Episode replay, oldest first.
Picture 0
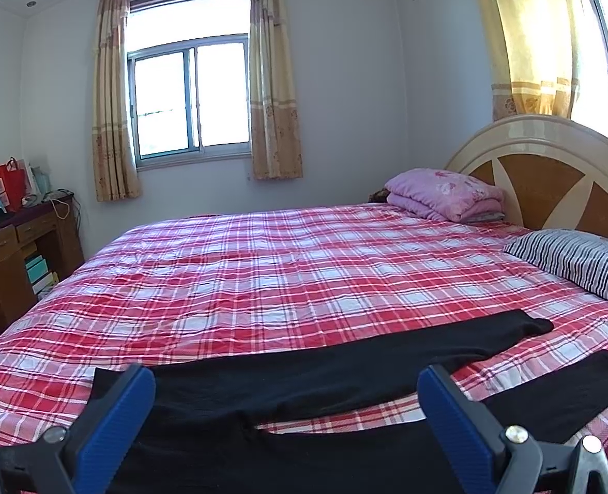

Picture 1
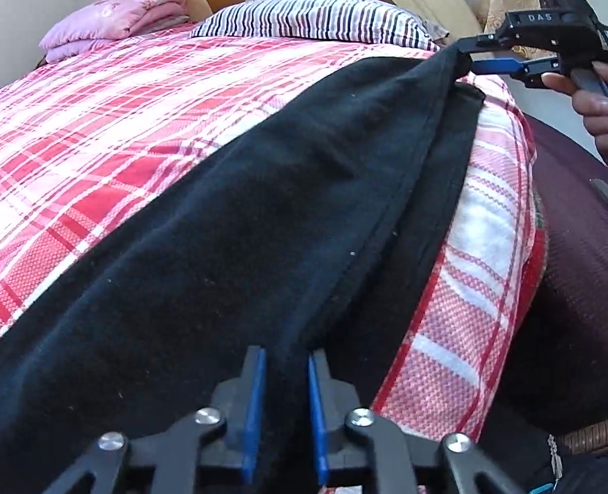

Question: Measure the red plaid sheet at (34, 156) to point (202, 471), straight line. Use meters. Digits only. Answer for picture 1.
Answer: 0.4

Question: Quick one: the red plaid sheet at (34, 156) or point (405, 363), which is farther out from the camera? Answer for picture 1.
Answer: red plaid sheet at (34, 156)

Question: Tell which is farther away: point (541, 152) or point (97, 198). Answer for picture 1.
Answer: point (541, 152)

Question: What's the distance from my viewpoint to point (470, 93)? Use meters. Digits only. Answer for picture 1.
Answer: 0.3

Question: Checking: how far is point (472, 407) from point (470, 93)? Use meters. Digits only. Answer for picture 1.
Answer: 0.3

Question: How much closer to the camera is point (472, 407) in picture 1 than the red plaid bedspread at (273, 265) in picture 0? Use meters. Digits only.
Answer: 0.8

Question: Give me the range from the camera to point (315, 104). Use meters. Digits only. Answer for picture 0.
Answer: 2.3

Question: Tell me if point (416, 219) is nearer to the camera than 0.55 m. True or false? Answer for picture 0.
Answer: False.

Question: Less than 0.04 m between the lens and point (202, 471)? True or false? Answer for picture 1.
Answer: False.

